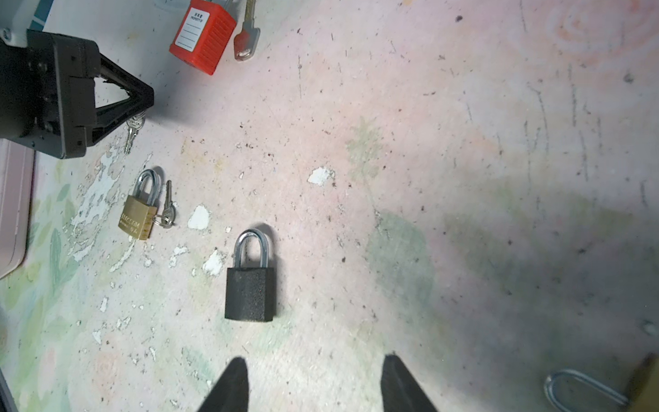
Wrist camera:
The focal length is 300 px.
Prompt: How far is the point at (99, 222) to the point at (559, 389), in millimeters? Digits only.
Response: 349

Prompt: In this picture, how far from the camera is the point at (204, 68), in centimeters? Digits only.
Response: 23.3

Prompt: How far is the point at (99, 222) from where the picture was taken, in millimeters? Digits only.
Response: 280

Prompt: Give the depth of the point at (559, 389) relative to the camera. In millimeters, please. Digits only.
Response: 122

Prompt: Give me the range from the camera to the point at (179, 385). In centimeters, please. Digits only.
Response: 20.3

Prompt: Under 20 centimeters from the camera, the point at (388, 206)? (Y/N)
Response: Y

